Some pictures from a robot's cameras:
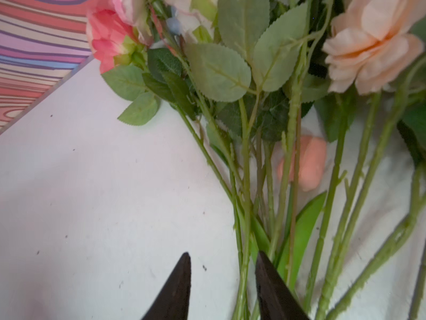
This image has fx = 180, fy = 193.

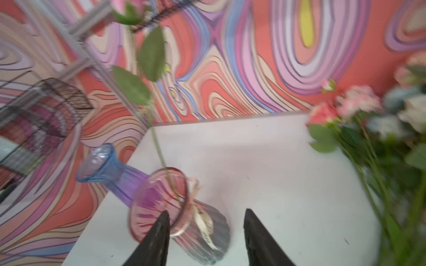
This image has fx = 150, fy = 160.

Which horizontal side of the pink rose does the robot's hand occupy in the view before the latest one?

left

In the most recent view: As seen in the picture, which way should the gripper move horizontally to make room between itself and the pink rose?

left

